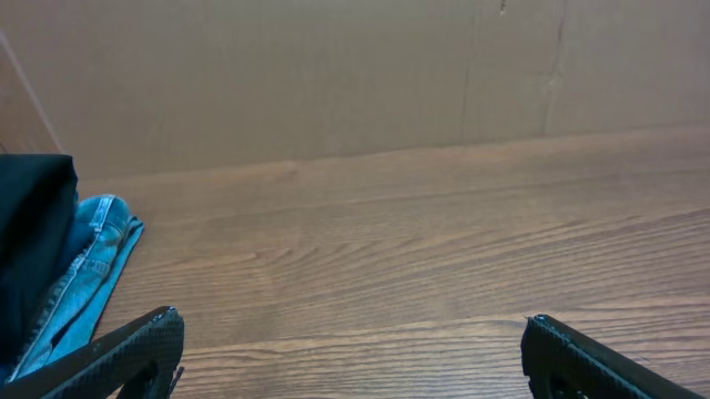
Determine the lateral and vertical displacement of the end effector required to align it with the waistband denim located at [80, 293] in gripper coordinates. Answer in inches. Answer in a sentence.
The alignment correction needed for the waistband denim located at [80, 293] in the gripper's own frame is 9.8in left and 5.7in down.
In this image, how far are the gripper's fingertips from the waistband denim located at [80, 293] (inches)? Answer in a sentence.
The gap between the jaw tips and the waistband denim located at [80, 293] is about 13.5in.
